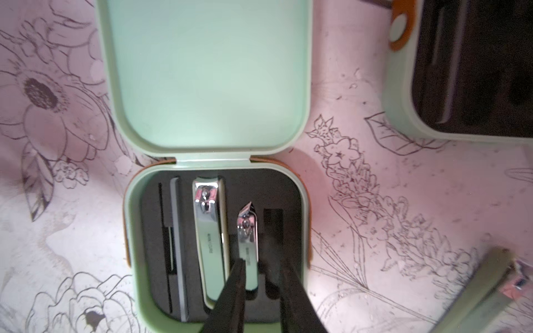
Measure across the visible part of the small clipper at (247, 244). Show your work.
Real size: about 5.5 cm
Edge pixels: (246, 204), (249, 290)
Size in the image = sqrt((249 - 246)^2 + (290 - 204)^2) = 86 px
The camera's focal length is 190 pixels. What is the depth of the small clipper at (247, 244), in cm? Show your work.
Depth = focal length * real size / size in the image = 190 * 5.5 / 86 = 12.2 cm
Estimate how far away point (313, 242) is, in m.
0.129
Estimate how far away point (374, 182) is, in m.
0.124
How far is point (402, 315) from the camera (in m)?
0.135
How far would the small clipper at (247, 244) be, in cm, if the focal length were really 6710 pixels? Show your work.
Depth = focal length * real size / size in the image = 6710 * 5.5 / 86 = 429.1 cm
